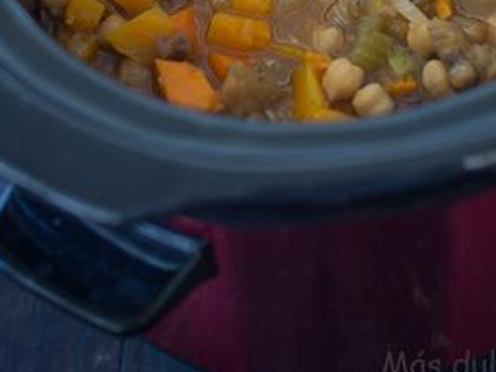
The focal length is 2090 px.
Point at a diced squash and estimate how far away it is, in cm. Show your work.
Pixel: (142, 34)
Endpoints: (116, 50), (171, 17)
Apparent size = sqrt((171 - 116)^2 + (50 - 17)^2) = 64 px
Actual size ≈ 1.8 cm
Depth = focal length * actual size / apparent size = 2090 * 1.8 / 64 = 58.8 cm
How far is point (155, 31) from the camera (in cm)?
57.7
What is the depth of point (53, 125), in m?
0.471
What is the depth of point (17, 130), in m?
0.469
